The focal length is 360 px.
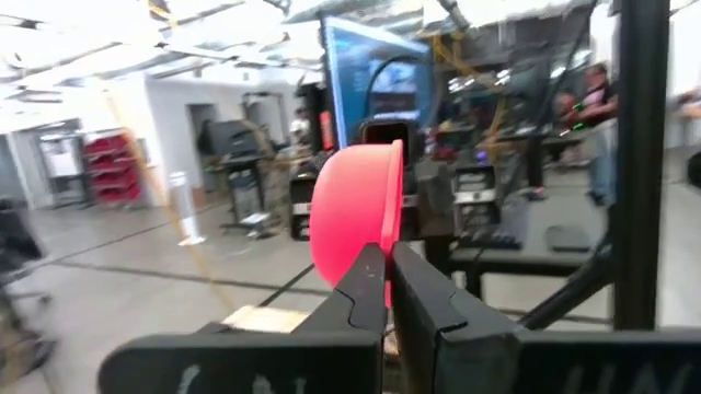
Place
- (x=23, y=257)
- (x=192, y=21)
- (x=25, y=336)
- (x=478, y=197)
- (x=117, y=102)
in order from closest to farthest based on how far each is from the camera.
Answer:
(x=478, y=197), (x=25, y=336), (x=23, y=257), (x=192, y=21), (x=117, y=102)

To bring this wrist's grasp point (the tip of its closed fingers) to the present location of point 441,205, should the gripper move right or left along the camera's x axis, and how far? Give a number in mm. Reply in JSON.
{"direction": "right", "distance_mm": 61}

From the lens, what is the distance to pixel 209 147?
4.33 meters

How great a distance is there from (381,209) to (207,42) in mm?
5509

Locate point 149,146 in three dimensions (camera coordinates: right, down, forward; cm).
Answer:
(-316.5, -84.2, 547.1)

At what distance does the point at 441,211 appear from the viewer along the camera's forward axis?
0.28m

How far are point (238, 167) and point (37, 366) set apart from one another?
108.77 inches

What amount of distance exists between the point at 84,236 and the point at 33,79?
2348 millimetres

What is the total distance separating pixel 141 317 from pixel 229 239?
185.7cm

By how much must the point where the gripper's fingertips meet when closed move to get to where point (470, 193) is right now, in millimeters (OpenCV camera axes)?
(90, -25, 194)

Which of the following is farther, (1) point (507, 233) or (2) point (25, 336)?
(2) point (25, 336)

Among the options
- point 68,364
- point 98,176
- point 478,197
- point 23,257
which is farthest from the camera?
point 98,176

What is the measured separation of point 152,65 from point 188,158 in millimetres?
1457

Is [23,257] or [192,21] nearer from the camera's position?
[23,257]

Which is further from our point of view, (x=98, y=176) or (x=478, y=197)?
(x=98, y=176)

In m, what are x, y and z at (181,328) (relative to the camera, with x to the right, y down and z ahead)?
(-1.212, 0.907, 2.482)

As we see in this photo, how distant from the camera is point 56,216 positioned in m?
5.69

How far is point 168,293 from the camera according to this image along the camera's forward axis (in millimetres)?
3056

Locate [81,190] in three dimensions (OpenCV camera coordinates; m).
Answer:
(-4.391, -0.150, 5.671)

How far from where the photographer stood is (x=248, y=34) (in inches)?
196.34

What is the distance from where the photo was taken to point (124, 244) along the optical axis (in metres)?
4.56

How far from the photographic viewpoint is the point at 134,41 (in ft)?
13.96

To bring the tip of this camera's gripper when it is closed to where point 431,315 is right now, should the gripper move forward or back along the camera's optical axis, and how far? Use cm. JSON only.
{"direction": "back", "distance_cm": 4.7}

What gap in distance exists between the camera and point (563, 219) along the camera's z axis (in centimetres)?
102.1

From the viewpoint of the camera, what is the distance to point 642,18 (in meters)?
0.33

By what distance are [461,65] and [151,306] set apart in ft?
13.73

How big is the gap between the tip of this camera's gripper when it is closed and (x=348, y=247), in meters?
0.01
